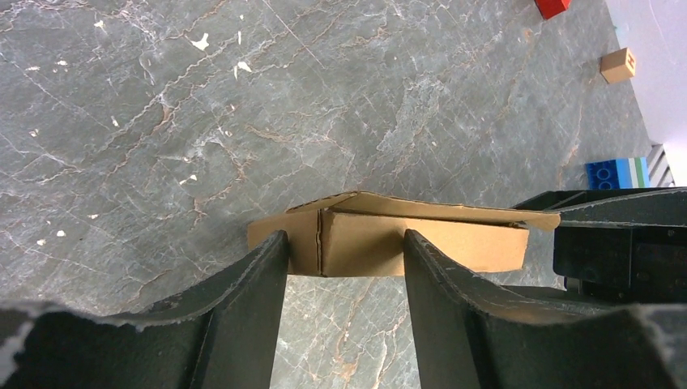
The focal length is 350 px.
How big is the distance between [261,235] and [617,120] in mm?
558

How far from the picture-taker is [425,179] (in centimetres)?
27.8

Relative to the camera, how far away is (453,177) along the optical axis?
29.6 centimetres

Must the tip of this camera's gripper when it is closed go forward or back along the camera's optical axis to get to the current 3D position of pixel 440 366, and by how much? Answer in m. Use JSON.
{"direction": "back", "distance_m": 0.060}

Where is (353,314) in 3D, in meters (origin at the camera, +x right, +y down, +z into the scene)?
(0.003, 0.078, 0.230)

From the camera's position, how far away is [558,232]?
253 mm

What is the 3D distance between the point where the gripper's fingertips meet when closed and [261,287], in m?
0.06

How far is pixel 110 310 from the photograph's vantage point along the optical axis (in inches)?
6.28

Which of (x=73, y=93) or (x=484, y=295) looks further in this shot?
(x=73, y=93)

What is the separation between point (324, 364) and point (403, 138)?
16.6 cm

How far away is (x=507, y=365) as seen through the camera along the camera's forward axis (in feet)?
0.18

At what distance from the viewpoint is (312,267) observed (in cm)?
13.6

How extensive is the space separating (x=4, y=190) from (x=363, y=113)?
0.638ft

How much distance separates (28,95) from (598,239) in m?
0.32

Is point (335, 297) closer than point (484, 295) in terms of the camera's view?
No

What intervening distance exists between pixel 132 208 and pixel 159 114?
49 millimetres

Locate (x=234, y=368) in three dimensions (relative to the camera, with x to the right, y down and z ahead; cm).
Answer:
(-2.6, 3.9, 7.9)

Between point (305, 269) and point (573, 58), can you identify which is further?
point (573, 58)

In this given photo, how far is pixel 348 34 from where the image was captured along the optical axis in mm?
249

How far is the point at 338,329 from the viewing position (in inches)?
8.77

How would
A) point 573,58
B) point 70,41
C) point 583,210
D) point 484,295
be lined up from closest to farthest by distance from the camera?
point 484,295 < point 70,41 < point 583,210 < point 573,58

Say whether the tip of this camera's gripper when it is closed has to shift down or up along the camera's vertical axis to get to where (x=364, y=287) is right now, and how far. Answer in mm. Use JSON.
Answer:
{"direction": "down", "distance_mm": 43}

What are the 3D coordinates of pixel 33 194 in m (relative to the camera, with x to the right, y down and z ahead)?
(-0.135, 0.000, 0.149)

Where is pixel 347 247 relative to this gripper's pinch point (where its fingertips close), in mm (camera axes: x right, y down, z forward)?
(1, 2, -14)

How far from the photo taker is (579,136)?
1.414ft

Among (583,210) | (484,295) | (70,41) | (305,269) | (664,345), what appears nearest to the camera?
(664,345)

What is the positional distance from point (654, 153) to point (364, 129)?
0.60m
